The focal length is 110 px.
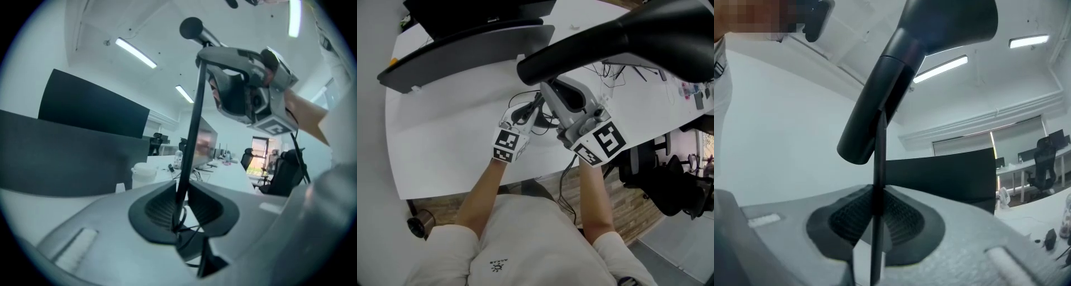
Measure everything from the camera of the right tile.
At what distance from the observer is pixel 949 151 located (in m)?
3.209

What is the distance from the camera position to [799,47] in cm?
116.3

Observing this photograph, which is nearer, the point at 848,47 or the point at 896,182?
the point at 896,182

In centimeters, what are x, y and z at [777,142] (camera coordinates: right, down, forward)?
(-134.3, 2.4, 84.6)

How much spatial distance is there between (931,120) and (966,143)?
1256mm

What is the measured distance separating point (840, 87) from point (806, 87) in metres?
0.932

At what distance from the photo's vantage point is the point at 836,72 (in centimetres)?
194.1

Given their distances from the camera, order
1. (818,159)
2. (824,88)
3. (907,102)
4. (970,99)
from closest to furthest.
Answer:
(818,159) < (824,88) < (970,99) < (907,102)

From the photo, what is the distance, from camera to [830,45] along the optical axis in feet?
5.053

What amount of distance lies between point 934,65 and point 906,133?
2.051m

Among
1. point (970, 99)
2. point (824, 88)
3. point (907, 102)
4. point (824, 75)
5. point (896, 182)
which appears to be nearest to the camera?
point (896, 182)

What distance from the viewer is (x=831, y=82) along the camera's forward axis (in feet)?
6.135

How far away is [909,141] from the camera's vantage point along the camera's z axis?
3.738 m

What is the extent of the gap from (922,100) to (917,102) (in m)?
0.182

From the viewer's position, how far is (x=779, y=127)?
88.2cm

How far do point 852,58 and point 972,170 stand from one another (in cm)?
293.9

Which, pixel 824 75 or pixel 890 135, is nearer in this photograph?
pixel 824 75

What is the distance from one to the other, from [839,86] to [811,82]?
81.1cm

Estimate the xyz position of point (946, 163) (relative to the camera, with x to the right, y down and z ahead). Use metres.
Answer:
(0.255, 0.094, 0.485)

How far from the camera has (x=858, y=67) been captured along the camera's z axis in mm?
2281

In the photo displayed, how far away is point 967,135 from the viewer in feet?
9.738

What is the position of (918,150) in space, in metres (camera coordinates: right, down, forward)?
(0.871, 0.262, 3.566)
